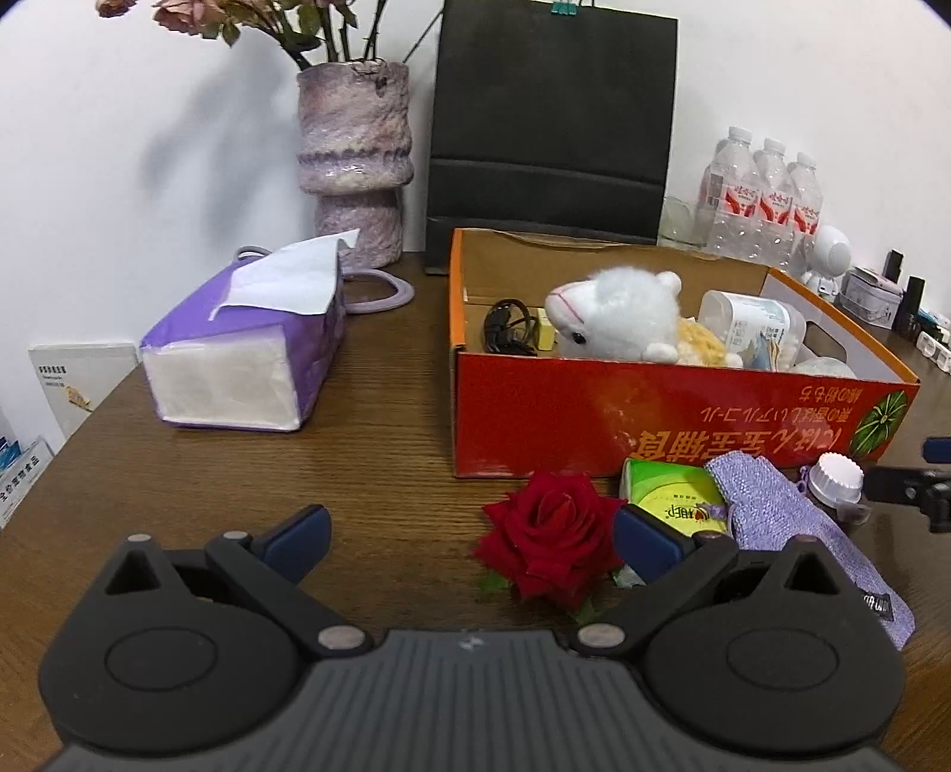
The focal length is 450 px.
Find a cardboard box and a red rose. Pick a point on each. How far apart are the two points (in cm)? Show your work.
Cardboard box: pixel (523, 414), depth: about 19.3 cm
Red rose: pixel (550, 543), depth: about 15.4 cm
Offset in the image plane: about 4.6 cm
Depth offset = 19.3 - 15.4 = 3.9 cm
Total distance = sqrt(offset in the image plane^2 + depth offset^2) = sqrt(4.6^2 + 3.9^2) = 6.0 cm
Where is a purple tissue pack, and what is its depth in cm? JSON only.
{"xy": [249, 368], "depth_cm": 21.6}
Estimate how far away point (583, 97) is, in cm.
37.4
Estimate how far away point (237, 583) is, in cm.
7.1
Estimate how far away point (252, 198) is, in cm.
53.3
